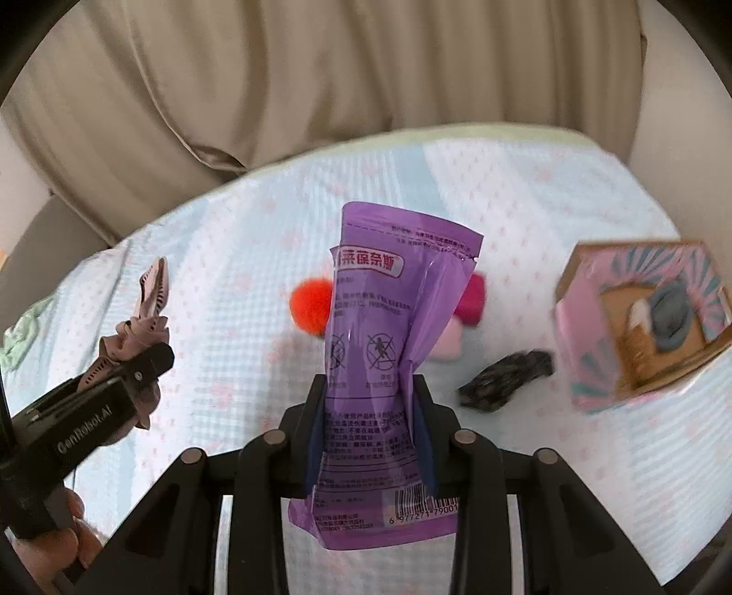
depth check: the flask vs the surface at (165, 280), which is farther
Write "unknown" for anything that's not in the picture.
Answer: unknown
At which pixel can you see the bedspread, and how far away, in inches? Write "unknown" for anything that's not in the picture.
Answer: (220, 321), 16.5 inches
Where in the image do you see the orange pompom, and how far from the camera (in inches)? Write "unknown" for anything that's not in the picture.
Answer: (311, 305), 12.9 inches
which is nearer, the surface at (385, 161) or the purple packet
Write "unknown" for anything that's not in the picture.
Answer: the purple packet
